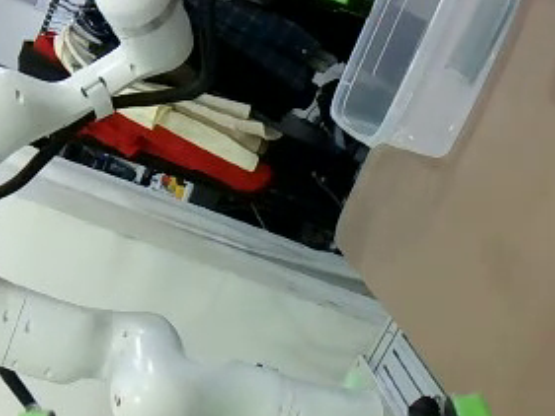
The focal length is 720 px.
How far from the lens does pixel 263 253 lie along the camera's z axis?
89.66 inches

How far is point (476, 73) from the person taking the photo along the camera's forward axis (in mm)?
797

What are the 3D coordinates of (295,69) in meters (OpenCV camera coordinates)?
(0.052, -0.389, 1.987)

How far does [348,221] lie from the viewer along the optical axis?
1.044 m

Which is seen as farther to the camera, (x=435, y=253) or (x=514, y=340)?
(x=435, y=253)

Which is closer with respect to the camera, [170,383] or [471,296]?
[471,296]

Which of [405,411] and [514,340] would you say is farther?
[405,411]

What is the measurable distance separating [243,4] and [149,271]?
78.7cm

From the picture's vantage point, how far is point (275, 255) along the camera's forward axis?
2.327 meters

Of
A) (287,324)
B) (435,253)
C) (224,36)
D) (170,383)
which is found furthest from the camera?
(287,324)

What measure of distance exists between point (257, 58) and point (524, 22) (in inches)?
49.67

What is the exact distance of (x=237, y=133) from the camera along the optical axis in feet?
6.839

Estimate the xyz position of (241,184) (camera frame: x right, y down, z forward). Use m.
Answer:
(-0.110, -0.074, 2.222)

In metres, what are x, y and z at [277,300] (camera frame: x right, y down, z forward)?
(0.001, 0.272, 2.082)

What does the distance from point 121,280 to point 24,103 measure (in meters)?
1.205

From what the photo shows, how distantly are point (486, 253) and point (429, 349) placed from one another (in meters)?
0.119

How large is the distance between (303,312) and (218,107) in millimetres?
654

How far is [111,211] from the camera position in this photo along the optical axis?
82.08 inches

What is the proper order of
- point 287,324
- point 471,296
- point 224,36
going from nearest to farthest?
1. point 471,296
2. point 224,36
3. point 287,324

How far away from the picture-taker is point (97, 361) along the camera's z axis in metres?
0.910

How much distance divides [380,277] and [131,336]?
333 millimetres

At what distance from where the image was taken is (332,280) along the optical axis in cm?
227.9

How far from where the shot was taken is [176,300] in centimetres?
203.1
